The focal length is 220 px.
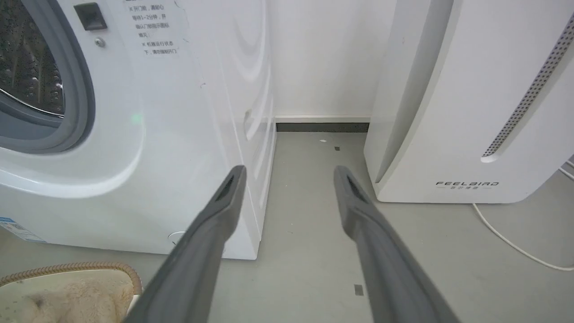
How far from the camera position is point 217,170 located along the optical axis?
0.950ft

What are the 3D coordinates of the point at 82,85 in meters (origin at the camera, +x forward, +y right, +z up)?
(0.239, -0.228, 0.082)

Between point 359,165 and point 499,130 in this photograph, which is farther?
point 359,165

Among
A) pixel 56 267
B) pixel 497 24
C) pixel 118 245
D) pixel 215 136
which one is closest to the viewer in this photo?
pixel 215 136

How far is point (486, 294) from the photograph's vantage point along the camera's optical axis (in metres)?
0.426

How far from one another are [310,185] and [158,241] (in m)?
0.413

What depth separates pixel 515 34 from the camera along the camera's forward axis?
0.287 metres

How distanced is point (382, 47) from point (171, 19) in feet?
2.081

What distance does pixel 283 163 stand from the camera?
0.749 metres

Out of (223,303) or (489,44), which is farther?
(223,303)

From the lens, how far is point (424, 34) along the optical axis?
1.126 feet

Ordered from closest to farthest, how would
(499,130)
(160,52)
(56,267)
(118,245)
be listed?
(160,52), (56,267), (499,130), (118,245)

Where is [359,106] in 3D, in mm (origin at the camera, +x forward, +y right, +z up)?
(779, 258, 185)

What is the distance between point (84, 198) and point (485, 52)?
2.169 feet

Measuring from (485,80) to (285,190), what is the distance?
19.74 inches

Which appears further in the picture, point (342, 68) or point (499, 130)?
point (342, 68)

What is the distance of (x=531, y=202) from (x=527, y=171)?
0.640 ft

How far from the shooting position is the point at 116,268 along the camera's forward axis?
13.80 inches

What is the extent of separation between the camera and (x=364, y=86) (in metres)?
0.726

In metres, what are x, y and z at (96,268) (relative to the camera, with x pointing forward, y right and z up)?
(0.353, -0.316, -0.181)

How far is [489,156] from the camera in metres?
0.451

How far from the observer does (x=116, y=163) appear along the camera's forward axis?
12.64 inches

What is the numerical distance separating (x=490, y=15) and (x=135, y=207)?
59.4 centimetres
